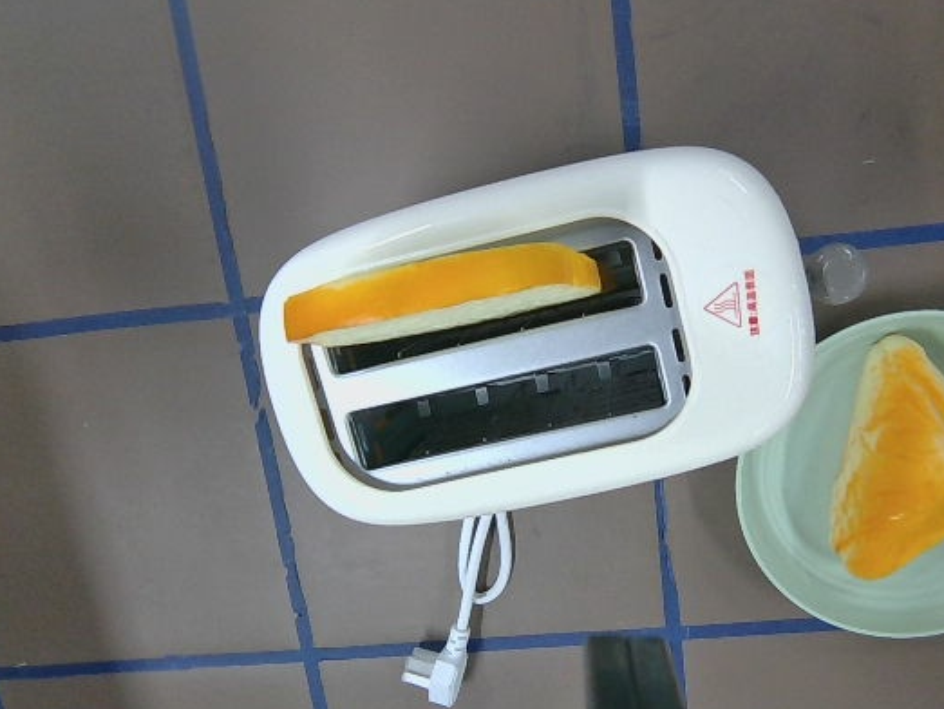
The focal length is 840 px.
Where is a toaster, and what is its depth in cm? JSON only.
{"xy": [660, 375], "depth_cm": 33.0}
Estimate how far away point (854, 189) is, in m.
0.460
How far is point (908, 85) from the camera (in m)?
0.444
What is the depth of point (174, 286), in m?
0.503
